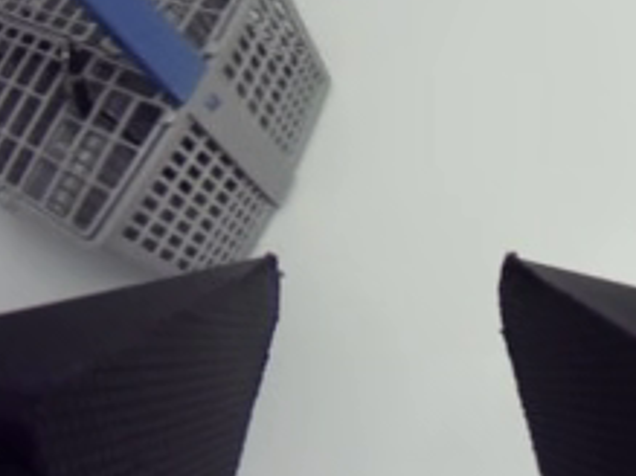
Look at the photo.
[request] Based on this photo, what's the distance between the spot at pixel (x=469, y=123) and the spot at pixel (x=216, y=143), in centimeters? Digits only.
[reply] 13.9
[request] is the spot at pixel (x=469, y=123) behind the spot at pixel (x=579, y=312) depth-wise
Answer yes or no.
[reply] Yes
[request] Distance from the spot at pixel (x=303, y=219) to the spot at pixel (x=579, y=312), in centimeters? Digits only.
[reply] 26.3
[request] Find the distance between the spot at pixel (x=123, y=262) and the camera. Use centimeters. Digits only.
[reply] 37.4
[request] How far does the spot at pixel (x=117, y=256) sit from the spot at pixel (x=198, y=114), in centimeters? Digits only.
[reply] 15.7
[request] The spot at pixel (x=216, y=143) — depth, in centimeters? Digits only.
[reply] 27.4
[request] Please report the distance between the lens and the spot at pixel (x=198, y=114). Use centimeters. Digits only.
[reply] 25.1
